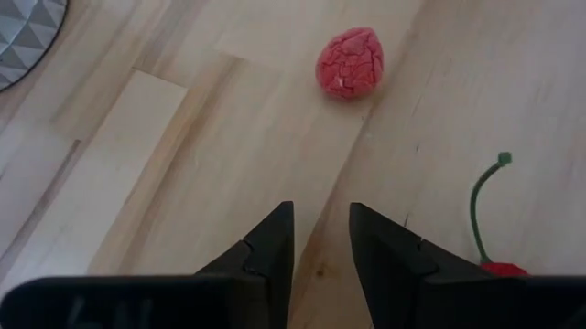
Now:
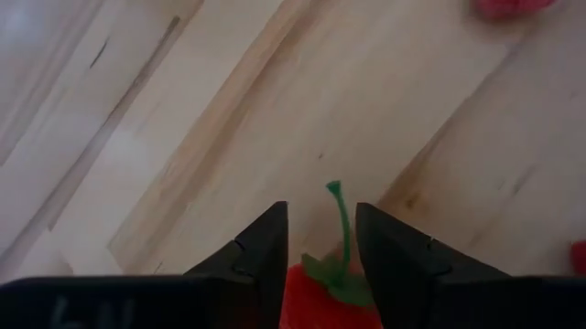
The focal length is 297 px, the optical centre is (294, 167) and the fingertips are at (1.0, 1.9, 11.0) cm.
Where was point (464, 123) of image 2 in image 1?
[347, 187]
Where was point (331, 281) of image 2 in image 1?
out of view
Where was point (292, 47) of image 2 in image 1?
[189, 150]
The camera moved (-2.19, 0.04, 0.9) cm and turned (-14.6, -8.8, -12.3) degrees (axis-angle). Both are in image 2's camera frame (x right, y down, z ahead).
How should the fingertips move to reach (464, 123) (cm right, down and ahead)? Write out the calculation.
Match in image 1: (347, 187)
Lens distortion: small
With the camera's turn undone = (347, 187) rotated by (14.6, 8.8, 12.3) degrees = (399, 127)
Disparity in x = 399 − 464 = -65 px
Pixels from centre = 399 − 294 = 105 px
Depth = (focal length × move right − pixels from centre × move ahead) ÷ disparity = (297 × (-2.19) − 105 × 0.9) ÷ (-65) = (-650.43 − 94.5) ÷ (-65) = -744.93 ÷ (-65) = 11.5 cm
Right of the camera = (x − centre x) × depth ÷ focal length = (464 − 294) × 11.5 ÷ 297 = 6.6 cm
Down from the camera = (y − centre y) × depth ÷ focal length = (123 − 167) × 11.5 ÷ 297 = -1.7 cm
From the fingertips = (right, down, depth) − fingertips = (6.6, -1.7, 11.5) − (1.0, 1.9, 11.0) = (5.6, -3.6, 0.5) cm
Would closing now pinch that exact spot? no
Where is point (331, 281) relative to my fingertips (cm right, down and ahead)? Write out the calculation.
Match in image 1: out of view, so can't triangulate
Depth ≈ 11.6 cm
Right of the camera = (x − centre x) × depth ÷ focal length = (331 − 294) × 11.6 ÷ 297 = 1.4 cm
Down from the camera = (y − centre y) × depth ÷ focal length = (281 − 167) × 11.6 ÷ 297 = 4.5 cm
From the fingertips = (right, down, depth) − fingertips = (1.4, 4.5, 11.6) − (1.0, 1.9, 11.0) = (0.4, 2.6, 0.6) cm
Would closing now pinch that exact spot? no
